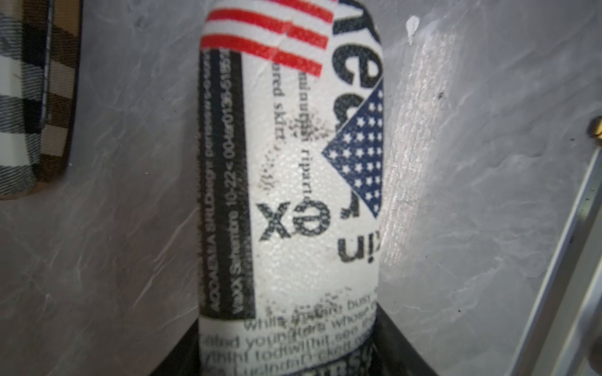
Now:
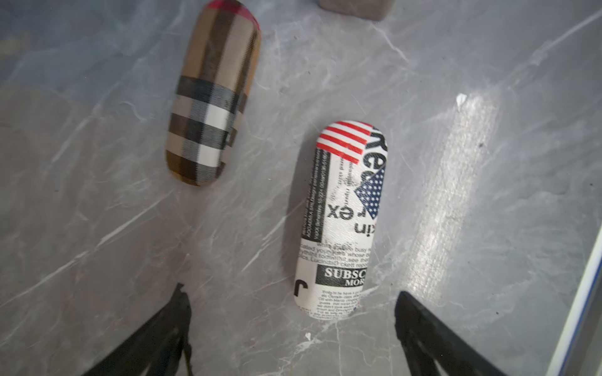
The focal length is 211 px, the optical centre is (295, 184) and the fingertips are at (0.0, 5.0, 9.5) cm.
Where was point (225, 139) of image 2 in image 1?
[37, 115]
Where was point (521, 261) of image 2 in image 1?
[487, 246]
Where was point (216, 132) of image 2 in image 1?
[3, 104]
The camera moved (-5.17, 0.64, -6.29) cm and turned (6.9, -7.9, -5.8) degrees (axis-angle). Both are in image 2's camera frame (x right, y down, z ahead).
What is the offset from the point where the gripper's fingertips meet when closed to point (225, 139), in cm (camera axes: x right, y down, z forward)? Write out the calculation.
In image 1: (37, 115)
Lens distortion: small
Corrected for the turn = (37, 115) rotated by (-6.9, 7.9, 5.8) degrees = (112, 129)
Disparity in x = 112 - 225 = -113 px
Pixels from centre = 112 - 295 = -183 px
Depth = (focal length * move right - pixels from centre * move ahead) / disparity = (211 * (-5.17) - (-183) * (-6.29)) / (-113) = (-1090.87 - 1151.07) / (-113) = -2241.94 / (-113) = 19.8 cm
Right of the camera: about -6.5 cm
Down from the camera: about -4.0 cm
Offset = (right, down, depth) - fingertips = (-6.5, -4.0, 19.8) - (0.0, 5.0, 9.5) = (-6.5, -9.0, 10.3) cm
If I closed now, would that point be between the fingertips? no
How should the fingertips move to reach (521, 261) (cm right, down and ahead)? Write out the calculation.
In image 1: (487, 246)
Lens distortion: small
Corrected for the turn = (487, 246) rotated by (-6.9, 7.9, 5.8) degrees = (551, 313)
Disparity in y = 313 - 261 = 52 px
Pixels from centre = 313 - 184 = 129 px
Depth = (focal length * move down - pixels from centre * move ahead) / disparity = (211 * 0.64 - 129 * (-6.29)) / 52 = (135.04 - (-811.41)) / 52 = 946.45 / 52 = 18.2 cm
Right of the camera: about 19.6 cm
Down from the camera: about 6.2 cm
Offset = (right, down, depth) - fingertips = (19.6, 6.2, 18.2) - (0.0, 5.0, 9.5) = (19.6, 1.2, 8.7) cm
If I closed now, would that point be between the fingertips? no
